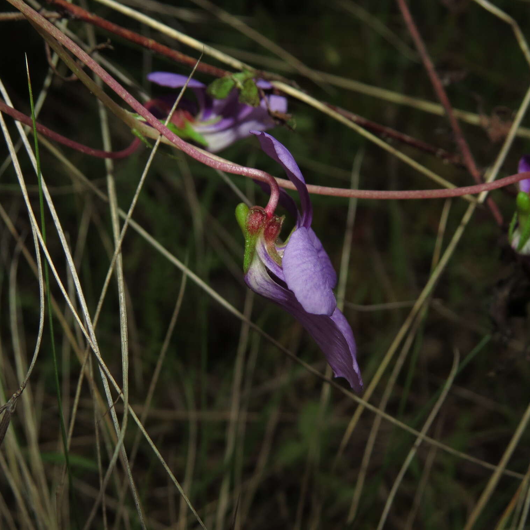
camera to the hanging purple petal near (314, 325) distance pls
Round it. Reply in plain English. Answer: The hanging purple petal near (314, 325) has a depth from the camera of 8 cm.
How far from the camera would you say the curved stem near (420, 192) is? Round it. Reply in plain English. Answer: In this image, the depth of the curved stem near (420, 192) is roughly 9 cm.
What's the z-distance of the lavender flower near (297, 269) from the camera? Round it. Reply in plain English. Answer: Seen from the camera, the lavender flower near (297, 269) lies at a depth of 8 cm.
